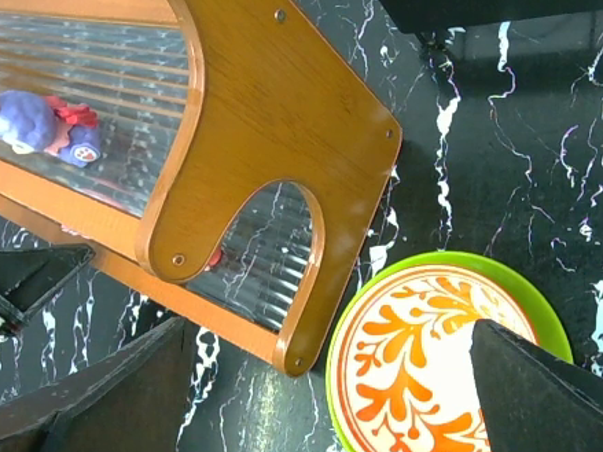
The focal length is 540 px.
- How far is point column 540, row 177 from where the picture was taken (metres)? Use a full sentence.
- Point column 540, row 177 lies at roughly 0.326 m from the camera.
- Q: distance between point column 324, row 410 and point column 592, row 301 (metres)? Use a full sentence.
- The 3D distance between point column 324, row 410 and point column 592, row 301 comes to 0.184 m.
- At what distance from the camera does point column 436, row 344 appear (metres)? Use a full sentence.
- The distance from the camera to point column 436, row 344 is 0.312 m.
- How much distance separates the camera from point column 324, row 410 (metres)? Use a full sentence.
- Seen from the camera, point column 324, row 410 lies at a depth of 0.361 m.
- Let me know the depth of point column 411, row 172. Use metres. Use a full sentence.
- From where the picture was taken, point column 411, row 172 is about 0.378 m away.
